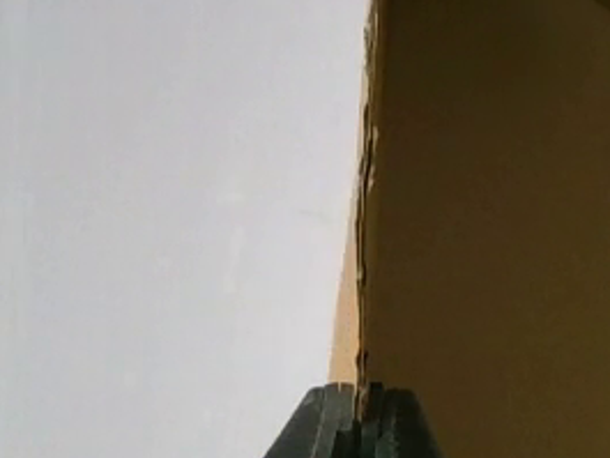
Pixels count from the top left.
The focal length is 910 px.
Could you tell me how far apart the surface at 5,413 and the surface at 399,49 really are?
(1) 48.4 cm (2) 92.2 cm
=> 1
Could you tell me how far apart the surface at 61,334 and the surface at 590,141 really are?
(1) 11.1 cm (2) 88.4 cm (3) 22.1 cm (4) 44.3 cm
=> 4
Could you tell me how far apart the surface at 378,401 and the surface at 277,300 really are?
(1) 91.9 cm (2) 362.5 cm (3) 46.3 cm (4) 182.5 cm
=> 3
